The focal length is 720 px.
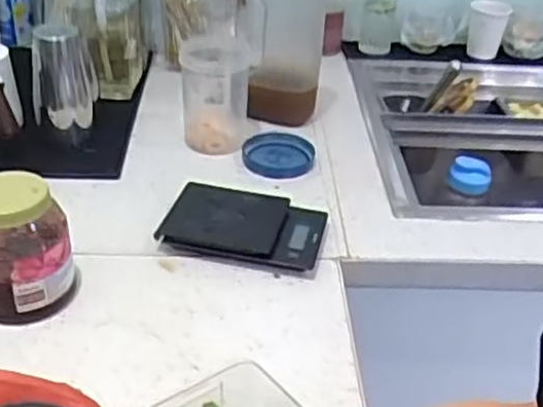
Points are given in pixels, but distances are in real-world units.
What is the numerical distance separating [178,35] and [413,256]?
0.62 metres

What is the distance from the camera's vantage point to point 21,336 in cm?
72.2

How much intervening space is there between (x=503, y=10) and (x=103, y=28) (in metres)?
0.72

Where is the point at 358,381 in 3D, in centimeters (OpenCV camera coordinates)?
(8.3, 17.1, 69.1)

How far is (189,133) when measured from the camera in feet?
3.44

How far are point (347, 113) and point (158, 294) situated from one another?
0.53 meters

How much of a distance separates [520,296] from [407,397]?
0.23 meters

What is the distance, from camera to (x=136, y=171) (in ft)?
3.29

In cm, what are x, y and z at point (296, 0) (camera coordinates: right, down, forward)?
(3.9, -31.4, 111.5)

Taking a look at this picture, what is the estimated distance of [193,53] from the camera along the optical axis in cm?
101.9

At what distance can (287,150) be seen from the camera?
1.06 m

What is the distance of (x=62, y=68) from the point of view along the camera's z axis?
3.534 feet

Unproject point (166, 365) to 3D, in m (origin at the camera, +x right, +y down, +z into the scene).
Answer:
(-0.104, 0.160, 0.709)

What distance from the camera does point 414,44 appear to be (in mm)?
1350

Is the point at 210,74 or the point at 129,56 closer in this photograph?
the point at 210,74

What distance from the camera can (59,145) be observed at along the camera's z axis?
104.4 centimetres

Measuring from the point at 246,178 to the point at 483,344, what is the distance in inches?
15.40

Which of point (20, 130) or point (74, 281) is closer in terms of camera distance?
point (74, 281)

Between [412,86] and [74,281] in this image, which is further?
[412,86]

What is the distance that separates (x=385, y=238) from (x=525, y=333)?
0.24 m

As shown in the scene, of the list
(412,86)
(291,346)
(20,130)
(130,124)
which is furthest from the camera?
(412,86)

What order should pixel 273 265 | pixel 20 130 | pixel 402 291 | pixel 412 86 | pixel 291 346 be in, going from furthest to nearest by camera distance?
pixel 412 86
pixel 20 130
pixel 402 291
pixel 273 265
pixel 291 346

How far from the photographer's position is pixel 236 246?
82.3 centimetres
